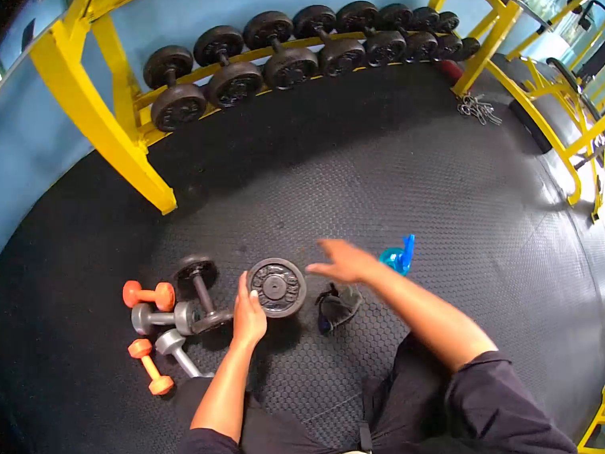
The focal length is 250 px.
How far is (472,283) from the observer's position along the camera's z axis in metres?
0.709

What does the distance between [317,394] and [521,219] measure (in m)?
1.151

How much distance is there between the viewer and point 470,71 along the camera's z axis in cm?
86.6

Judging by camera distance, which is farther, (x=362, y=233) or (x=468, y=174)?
(x=468, y=174)

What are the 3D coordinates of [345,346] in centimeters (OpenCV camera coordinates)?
(11.8, 35.0, 65.3)

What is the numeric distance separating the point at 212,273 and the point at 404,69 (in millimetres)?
1080

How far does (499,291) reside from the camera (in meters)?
0.699

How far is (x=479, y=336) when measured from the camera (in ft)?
0.881

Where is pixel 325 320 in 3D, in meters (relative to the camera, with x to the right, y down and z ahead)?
(0.061, 0.266, 0.663)

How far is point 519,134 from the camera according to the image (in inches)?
39.18

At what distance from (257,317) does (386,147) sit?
76.0cm

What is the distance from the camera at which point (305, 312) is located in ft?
2.219

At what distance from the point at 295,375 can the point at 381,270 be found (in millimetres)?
445

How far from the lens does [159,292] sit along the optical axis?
23.25 inches

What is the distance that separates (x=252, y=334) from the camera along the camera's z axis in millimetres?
433

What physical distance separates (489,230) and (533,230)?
1.171 feet

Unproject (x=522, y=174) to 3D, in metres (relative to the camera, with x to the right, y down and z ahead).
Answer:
(1.156, -0.282, 0.891)

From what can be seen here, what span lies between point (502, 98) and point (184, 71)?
171.1 cm

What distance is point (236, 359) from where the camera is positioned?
1.264 ft
